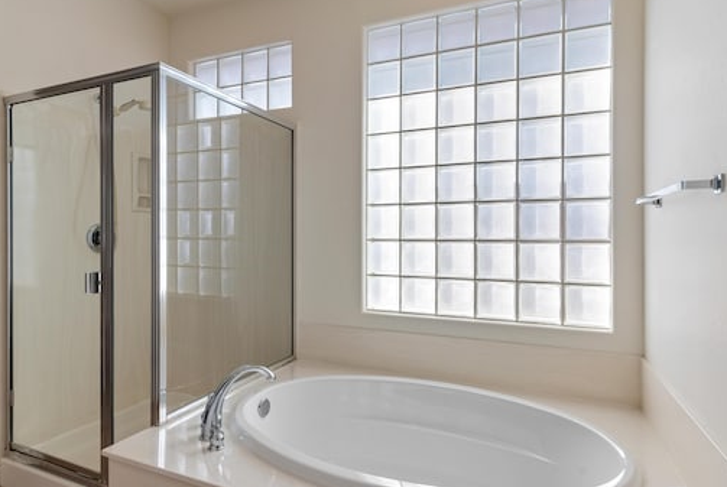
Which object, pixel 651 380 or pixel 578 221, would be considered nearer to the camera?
pixel 651 380

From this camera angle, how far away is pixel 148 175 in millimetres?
1780

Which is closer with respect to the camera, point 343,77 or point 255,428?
point 255,428

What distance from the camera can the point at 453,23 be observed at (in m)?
2.39

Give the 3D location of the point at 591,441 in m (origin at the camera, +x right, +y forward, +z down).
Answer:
(0.80, 1.62, 0.70)

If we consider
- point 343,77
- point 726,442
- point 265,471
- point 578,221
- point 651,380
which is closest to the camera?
point 726,442

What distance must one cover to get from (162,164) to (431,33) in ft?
5.02

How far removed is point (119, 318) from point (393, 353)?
133 centimetres

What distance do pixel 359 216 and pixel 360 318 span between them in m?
0.56

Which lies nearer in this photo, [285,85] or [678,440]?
[678,440]

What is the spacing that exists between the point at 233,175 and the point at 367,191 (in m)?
0.74

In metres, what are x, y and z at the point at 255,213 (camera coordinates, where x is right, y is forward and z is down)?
(-0.56, 2.33, -0.15)

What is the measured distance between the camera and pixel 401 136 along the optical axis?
249 cm

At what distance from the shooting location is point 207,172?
2.04 meters

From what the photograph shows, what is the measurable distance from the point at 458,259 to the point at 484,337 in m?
0.41

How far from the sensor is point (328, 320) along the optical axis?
2561mm

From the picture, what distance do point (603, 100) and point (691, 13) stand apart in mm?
698

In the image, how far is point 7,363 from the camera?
201cm

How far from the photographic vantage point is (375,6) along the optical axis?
8.16 feet

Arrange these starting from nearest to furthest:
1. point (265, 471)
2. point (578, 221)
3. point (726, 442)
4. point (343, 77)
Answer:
point (726, 442) → point (265, 471) → point (578, 221) → point (343, 77)

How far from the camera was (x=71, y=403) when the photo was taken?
2.08m

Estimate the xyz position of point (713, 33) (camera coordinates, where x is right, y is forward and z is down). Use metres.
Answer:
(0.90, 1.25, -0.54)

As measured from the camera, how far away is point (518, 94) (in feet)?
7.35
